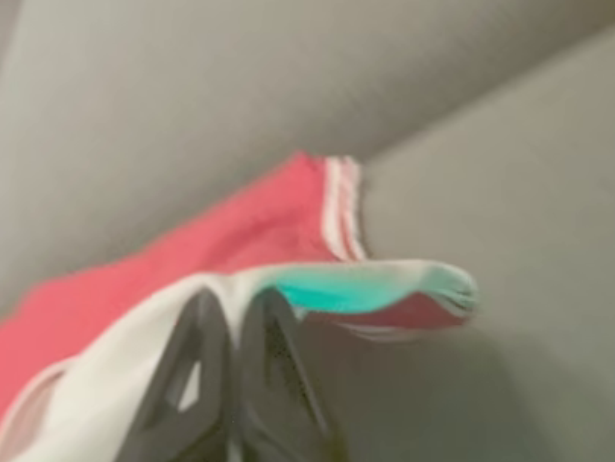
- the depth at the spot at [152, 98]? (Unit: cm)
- 58.1 cm
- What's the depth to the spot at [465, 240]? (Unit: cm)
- 29.9 cm
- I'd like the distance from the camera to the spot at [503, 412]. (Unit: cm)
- 23.6 cm
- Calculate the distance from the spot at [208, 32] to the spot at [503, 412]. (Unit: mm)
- 451 mm
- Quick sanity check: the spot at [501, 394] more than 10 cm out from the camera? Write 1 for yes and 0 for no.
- 1
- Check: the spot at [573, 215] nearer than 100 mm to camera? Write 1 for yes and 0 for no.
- 0
